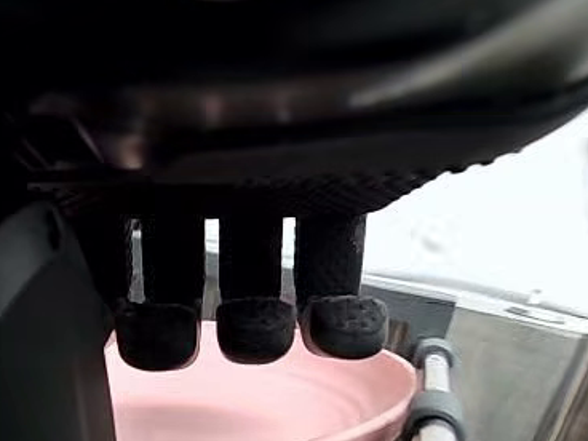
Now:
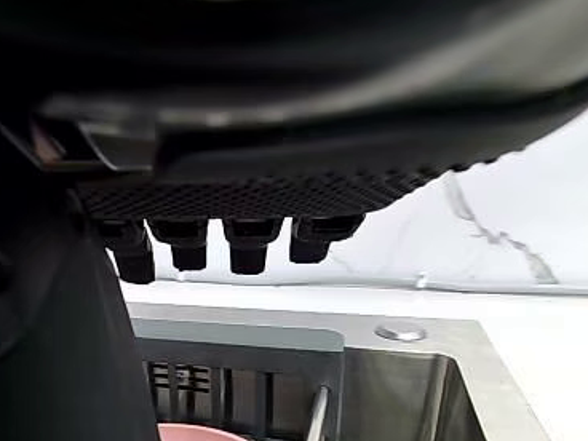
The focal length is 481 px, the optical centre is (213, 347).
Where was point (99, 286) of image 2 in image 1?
on the gripper
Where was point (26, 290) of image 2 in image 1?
on the gripper
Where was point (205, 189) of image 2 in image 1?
on the gripper
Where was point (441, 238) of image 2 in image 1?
[561, 257]
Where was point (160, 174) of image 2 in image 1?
on the gripper
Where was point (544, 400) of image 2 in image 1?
out of view
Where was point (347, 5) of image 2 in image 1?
on the gripper
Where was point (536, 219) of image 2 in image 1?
out of view
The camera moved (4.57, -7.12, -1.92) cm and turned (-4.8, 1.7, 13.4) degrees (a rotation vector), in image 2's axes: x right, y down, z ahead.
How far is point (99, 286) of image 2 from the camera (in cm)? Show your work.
In image 1: it moves with the camera, so can't triangulate
Depth ≈ 6.6 cm
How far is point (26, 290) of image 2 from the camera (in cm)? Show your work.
In image 1: it moves with the camera, so can't triangulate
Depth ≈ 5.4 cm
